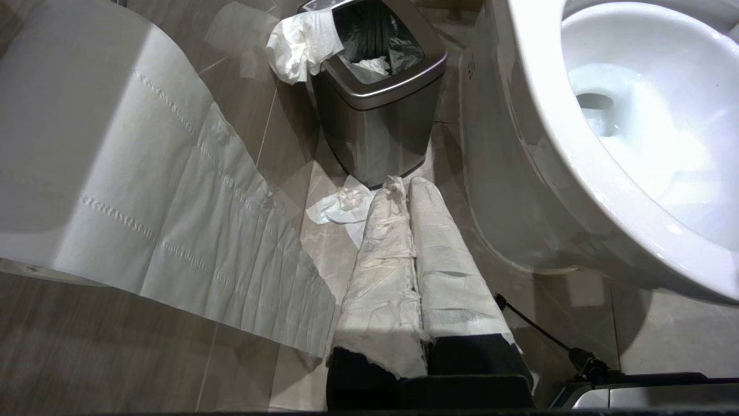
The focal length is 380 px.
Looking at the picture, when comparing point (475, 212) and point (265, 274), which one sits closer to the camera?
point (265, 274)

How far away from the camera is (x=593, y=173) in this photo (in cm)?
33.9

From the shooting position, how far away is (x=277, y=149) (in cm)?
60.8

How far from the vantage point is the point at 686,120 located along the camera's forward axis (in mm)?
515

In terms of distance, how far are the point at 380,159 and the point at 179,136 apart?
1.825 ft

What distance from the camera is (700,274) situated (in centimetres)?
29.4

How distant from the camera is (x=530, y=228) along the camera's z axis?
0.594 meters

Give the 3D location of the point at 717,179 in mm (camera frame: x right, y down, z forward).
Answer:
(431, -43, 461)

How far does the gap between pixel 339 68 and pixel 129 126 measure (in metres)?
0.457

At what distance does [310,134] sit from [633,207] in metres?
0.618

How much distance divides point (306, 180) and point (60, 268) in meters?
0.693

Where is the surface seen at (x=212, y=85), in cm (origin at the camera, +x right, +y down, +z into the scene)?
(-16.3, -13.2, 38.2)

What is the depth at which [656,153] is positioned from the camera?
0.522m

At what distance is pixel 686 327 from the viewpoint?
0.674 m

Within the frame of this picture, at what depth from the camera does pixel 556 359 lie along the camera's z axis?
2.170ft

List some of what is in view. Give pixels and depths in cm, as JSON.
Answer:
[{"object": "bin", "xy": [379, 109], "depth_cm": 56.0}]

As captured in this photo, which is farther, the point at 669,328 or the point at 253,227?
the point at 669,328

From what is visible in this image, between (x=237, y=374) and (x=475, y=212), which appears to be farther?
(x=475, y=212)
